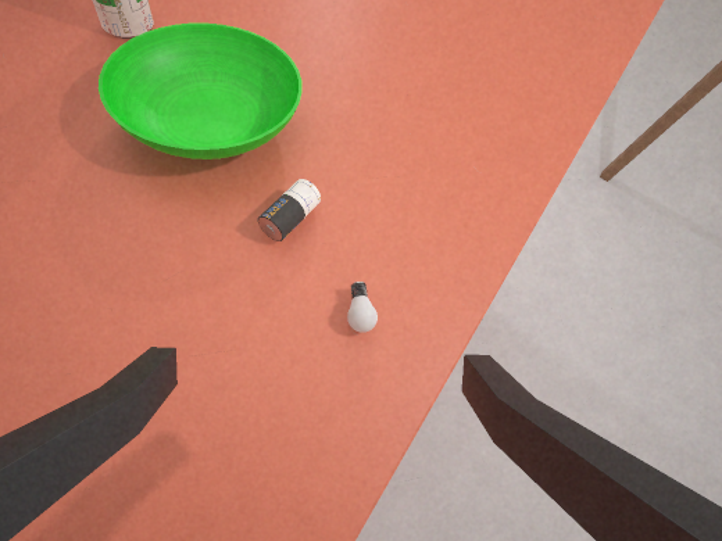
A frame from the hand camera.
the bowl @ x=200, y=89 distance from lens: 36cm.
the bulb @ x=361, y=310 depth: 27cm.
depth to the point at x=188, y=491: 22cm.
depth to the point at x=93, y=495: 21cm.
